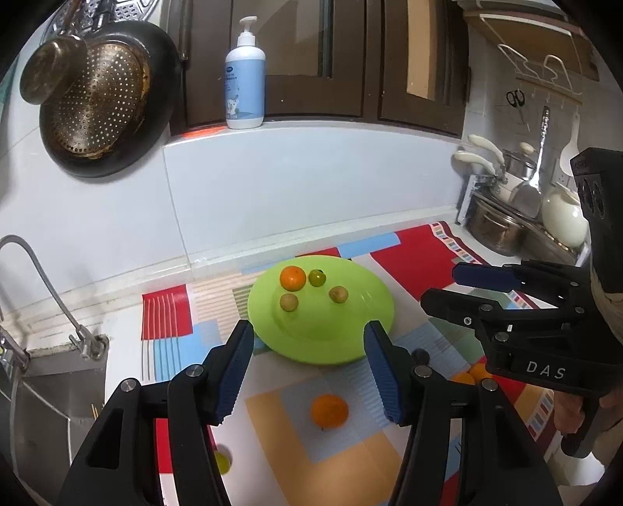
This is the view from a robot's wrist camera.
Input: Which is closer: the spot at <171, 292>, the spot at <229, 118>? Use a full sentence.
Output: Comparing how far the spot at <171, 292> and the spot at <229, 118> are from the camera, the nearer is the spot at <229, 118>.
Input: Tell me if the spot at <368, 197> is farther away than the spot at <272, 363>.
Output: yes
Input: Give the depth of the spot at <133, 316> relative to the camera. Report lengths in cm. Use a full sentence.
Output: Seen from the camera, the spot at <133, 316> lies at a depth of 32.5 centimetres.
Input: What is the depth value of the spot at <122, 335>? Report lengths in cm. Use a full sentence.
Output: The camera is separated from the spot at <122, 335> by 29.0 centimetres.
